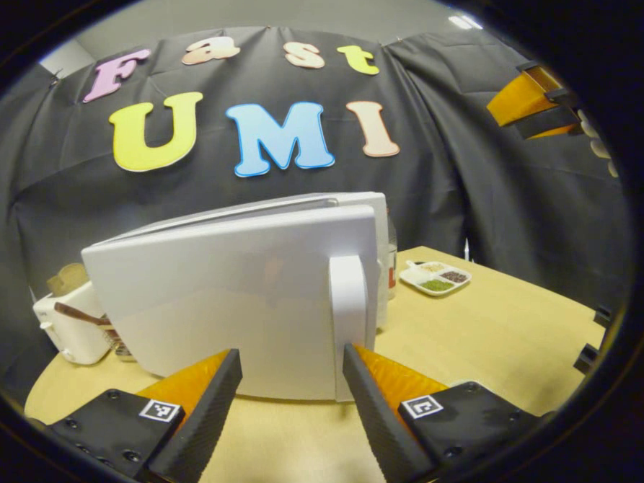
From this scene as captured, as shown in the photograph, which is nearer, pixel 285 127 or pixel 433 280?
pixel 433 280

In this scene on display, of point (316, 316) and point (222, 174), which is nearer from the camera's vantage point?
point (316, 316)

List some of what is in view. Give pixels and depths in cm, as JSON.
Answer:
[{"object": "door", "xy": [231, 303], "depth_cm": 16.9}]

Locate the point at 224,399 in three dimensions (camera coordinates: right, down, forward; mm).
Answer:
(-48, 95, 87)

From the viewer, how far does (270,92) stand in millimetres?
686

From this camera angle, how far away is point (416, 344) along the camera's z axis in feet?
1.103

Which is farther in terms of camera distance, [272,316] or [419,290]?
[419,290]

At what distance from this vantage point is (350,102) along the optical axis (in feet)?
2.655

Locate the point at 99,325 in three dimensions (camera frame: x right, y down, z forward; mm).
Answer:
(-396, 175, 241)

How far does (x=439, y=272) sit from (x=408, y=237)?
35.0cm

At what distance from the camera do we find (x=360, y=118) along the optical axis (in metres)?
0.821

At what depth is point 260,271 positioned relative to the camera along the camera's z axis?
6.33 inches

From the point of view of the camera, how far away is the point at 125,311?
0.180 m

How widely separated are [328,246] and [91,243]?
2.434ft

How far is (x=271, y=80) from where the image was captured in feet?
2.247

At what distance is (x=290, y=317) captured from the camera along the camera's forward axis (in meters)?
0.171

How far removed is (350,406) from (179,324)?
0.237 metres

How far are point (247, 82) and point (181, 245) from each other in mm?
867
